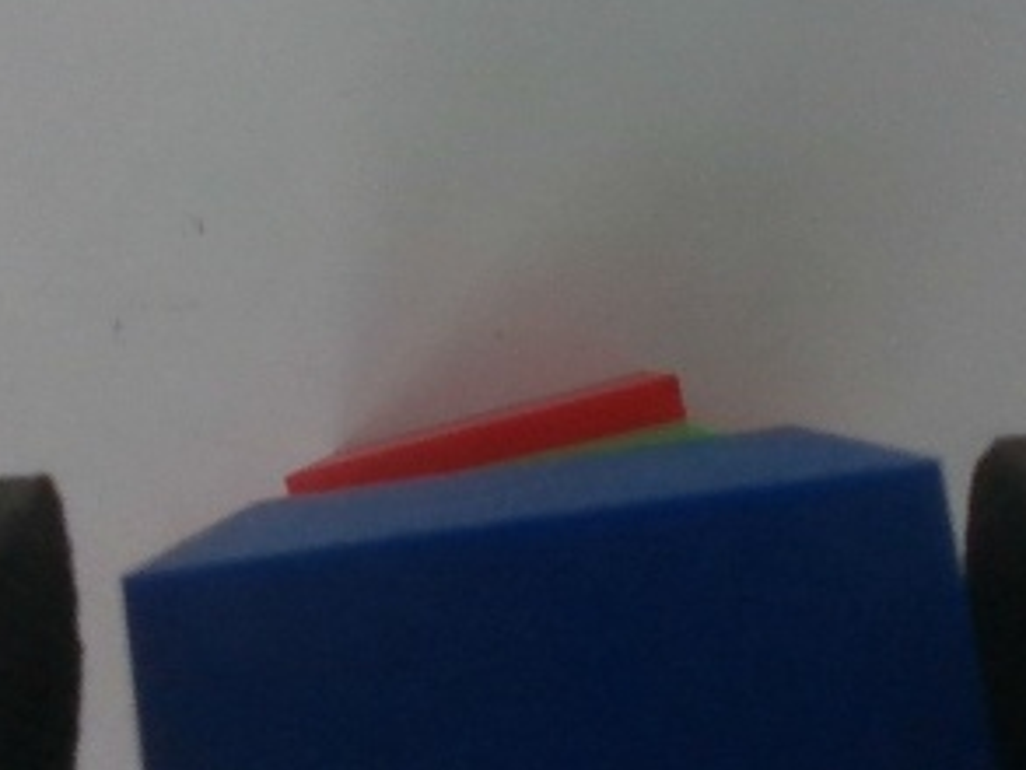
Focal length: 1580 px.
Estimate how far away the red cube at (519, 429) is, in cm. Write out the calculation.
True size ≈ 6.2 cm
Endpoints: (283, 480), (680, 395)
Apparent size = √((680 − 283)² + (480 − 395)²) = 406 px
Distance = focal length × true size / apparent size = 1580 × 6.2 / 406 = 24.1 cm
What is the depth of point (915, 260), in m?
0.253
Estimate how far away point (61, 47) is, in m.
0.253
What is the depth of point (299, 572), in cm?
9.5
